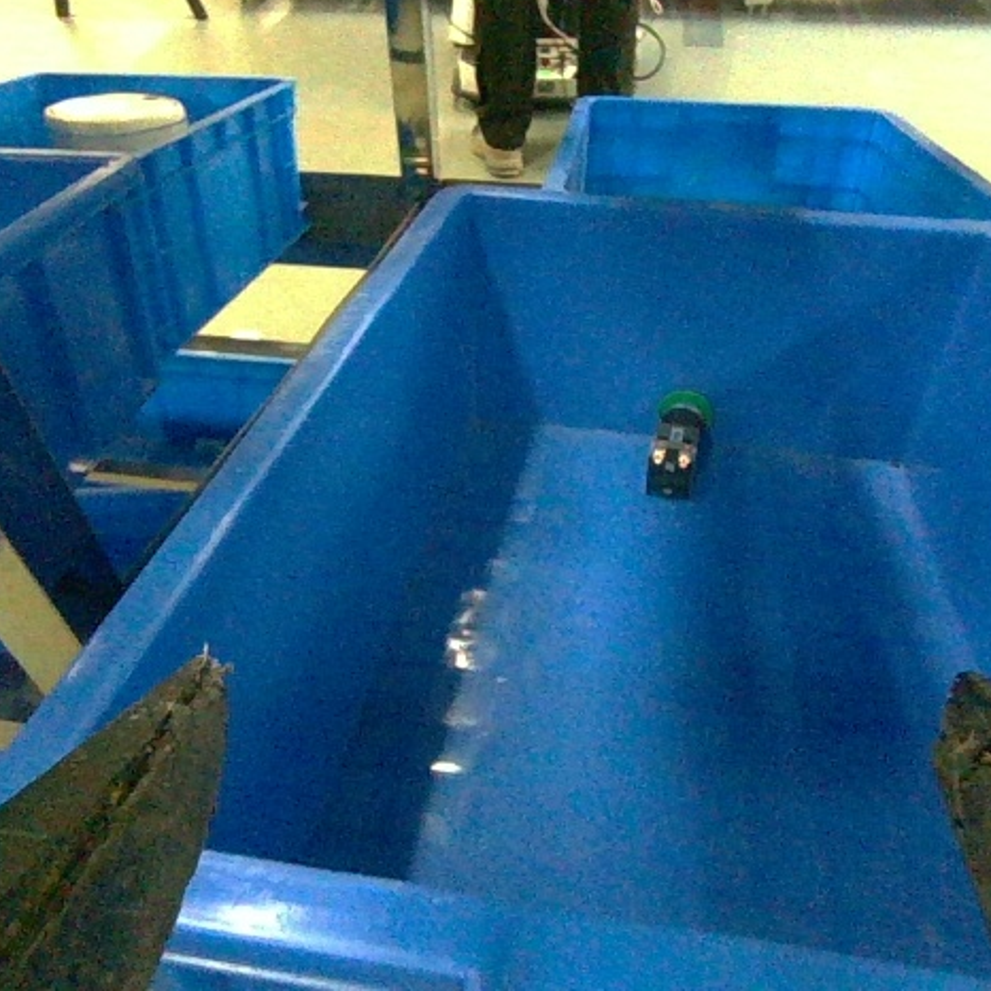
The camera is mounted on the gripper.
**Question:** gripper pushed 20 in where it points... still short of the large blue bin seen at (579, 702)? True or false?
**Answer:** false

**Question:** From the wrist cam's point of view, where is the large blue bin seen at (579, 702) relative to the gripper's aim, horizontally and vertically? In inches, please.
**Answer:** Shift it 1.1 in to the right and 9.5 in down.

